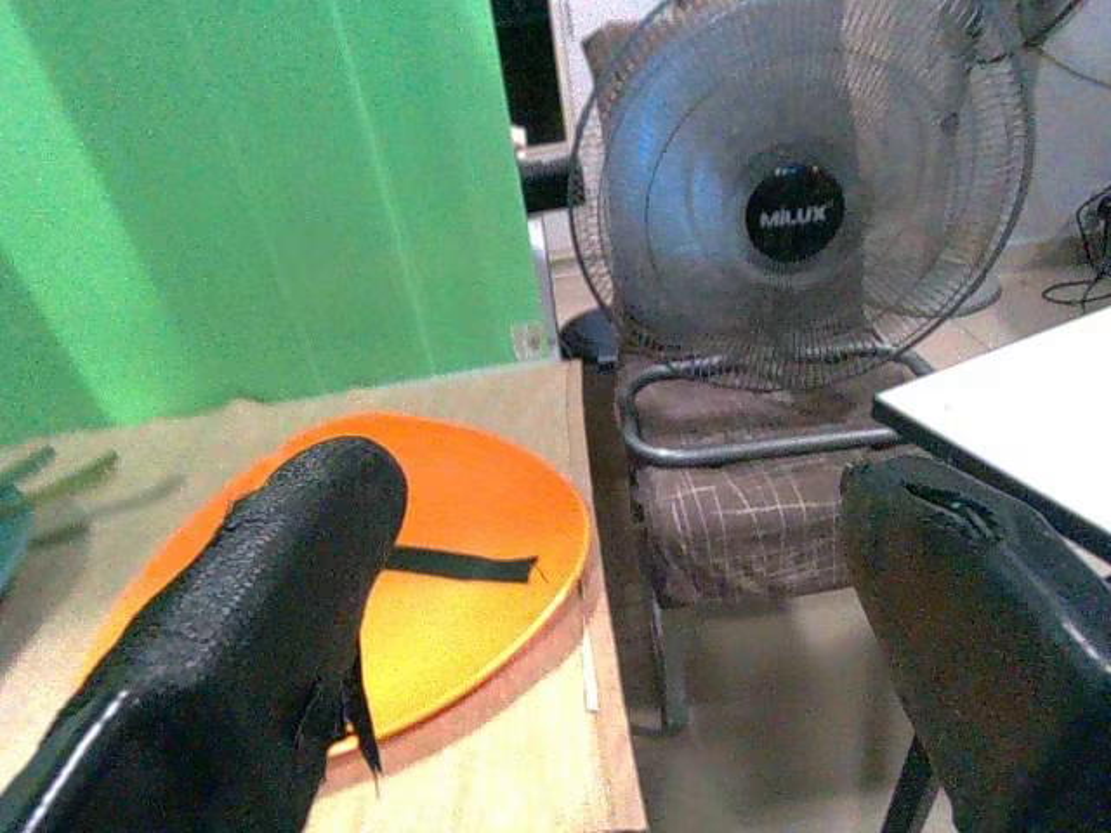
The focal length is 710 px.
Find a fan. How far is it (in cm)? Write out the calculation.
Position in the image: (801, 174)
Endpoints: (571, 195), (1023, 195)
Span in pixels = 1023 - 571 = 452 px
Actual span ≈ 43.9 cm
Distance = focal length * actual span / span in pixels = 710 * 43.9 / 452 = 69.0 cm
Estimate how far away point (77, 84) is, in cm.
40.9
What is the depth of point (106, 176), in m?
0.435
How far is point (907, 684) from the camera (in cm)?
8.3
